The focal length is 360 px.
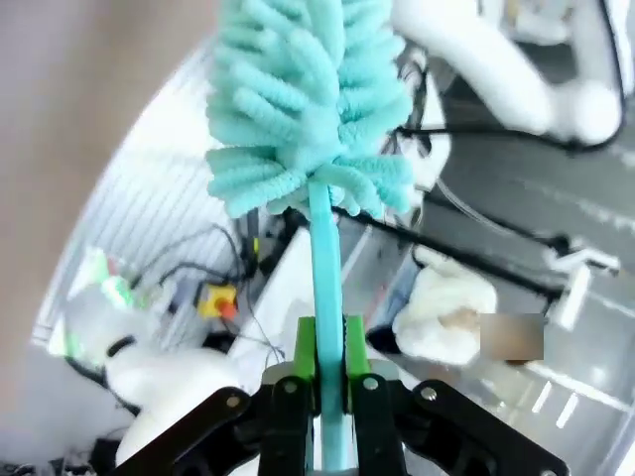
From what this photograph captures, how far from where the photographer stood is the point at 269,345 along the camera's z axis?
85.6 cm

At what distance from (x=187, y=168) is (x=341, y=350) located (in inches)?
23.06

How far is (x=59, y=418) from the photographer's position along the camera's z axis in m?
0.54

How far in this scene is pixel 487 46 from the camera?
0.48m

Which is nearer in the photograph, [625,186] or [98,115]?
[98,115]

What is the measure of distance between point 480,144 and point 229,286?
2791 millimetres

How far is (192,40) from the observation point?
44.5 cm

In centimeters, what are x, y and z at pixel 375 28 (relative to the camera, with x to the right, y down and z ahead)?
(2.2, -9.6, 13.1)

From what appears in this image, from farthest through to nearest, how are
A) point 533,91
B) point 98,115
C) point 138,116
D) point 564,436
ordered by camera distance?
1. point 564,436
2. point 533,91
3. point 138,116
4. point 98,115

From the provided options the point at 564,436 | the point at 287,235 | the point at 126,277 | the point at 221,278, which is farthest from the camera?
the point at 564,436

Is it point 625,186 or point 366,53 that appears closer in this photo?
point 366,53

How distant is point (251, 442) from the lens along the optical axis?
0.10m

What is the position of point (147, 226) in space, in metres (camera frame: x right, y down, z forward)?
(-0.317, -0.049, 0.589)

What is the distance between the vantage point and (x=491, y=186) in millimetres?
2639

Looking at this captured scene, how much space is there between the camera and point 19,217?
34.5cm

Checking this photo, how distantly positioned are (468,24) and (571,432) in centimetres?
222.3

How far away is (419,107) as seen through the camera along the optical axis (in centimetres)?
116.3

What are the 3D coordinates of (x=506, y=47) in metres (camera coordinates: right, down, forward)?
(0.306, -0.348, 0.479)

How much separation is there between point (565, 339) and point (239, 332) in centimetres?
209.0

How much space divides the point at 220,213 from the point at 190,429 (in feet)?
2.17

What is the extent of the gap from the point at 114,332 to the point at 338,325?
506 mm

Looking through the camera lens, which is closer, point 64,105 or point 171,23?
point 64,105

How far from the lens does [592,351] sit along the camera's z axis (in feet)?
5.84
